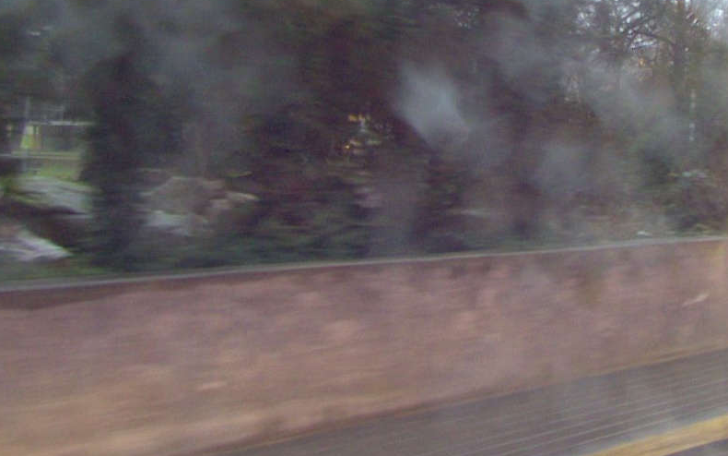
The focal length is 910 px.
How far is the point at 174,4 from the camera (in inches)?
270

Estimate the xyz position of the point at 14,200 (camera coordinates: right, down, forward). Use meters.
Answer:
(-4.50, -0.36, 12.60)

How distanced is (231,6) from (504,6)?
2751 mm

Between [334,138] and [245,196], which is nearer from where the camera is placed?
[334,138]

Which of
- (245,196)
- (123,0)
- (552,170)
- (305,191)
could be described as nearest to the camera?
(123,0)

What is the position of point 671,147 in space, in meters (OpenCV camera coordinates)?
(4.42, -1.10, 12.70)

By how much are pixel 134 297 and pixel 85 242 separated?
3.87 ft

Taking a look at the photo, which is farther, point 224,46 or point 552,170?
point 552,170

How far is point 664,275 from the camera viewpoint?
6.22m

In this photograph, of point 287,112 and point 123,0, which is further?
point 287,112

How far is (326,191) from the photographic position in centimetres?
637

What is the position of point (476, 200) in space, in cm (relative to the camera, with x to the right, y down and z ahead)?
(87, -20, 699)

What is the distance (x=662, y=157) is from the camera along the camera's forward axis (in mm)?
13583

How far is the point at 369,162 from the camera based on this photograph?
21.1 feet

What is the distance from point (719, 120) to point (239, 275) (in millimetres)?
9904

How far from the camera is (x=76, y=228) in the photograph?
7.15 meters

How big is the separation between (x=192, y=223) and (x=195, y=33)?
1.74 metres

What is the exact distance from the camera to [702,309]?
647cm

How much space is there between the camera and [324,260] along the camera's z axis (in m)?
6.22

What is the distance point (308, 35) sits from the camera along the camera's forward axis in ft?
22.1

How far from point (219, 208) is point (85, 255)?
118cm

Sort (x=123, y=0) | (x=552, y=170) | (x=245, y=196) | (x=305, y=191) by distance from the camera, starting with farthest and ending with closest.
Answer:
1. (x=552, y=170)
2. (x=245, y=196)
3. (x=305, y=191)
4. (x=123, y=0)

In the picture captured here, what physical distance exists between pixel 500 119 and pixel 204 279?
2441mm
